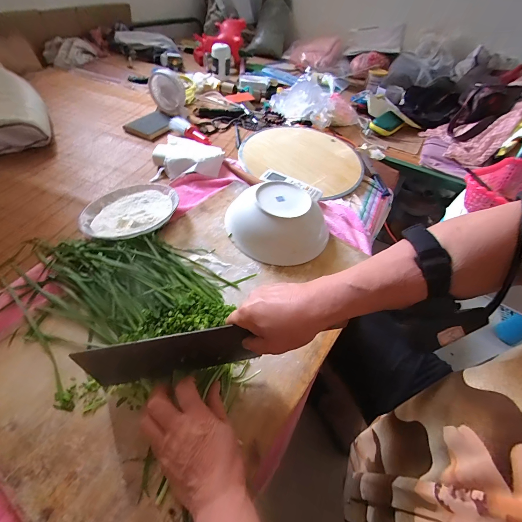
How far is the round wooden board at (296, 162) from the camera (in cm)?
76.1
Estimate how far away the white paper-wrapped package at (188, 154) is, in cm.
68.0
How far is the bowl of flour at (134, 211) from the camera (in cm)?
53.2
